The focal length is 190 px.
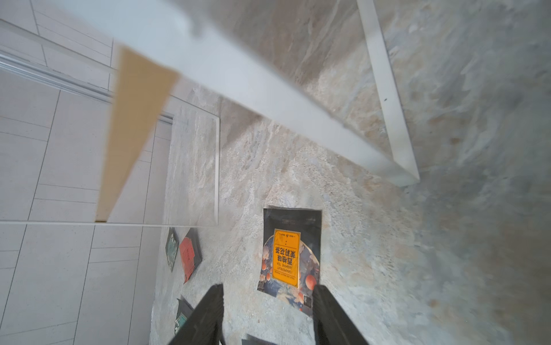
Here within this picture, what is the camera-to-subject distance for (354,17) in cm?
18.6

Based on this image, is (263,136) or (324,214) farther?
(263,136)

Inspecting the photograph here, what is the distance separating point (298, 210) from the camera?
0.21 m

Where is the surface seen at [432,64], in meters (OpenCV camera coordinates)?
(0.115, -0.076, 0.133)

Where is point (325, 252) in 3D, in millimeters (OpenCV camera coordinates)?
(54, 59, 176)

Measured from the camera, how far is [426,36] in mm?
139

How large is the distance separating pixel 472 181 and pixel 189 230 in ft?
1.45

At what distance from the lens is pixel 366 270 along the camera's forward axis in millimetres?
147

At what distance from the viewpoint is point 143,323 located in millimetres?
610

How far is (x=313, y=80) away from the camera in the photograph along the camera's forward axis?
0.22m

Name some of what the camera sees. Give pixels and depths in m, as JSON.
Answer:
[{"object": "shelf", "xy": [253, 89], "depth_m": 0.041}]

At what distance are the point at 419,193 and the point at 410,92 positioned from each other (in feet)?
0.23

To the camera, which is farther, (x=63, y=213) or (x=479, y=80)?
(x=63, y=213)

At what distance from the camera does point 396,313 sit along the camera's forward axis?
0.424 ft

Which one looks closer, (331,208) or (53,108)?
(331,208)

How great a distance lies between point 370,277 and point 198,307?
0.417 ft

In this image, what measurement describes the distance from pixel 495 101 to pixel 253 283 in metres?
0.26

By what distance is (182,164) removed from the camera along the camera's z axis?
56.4 centimetres
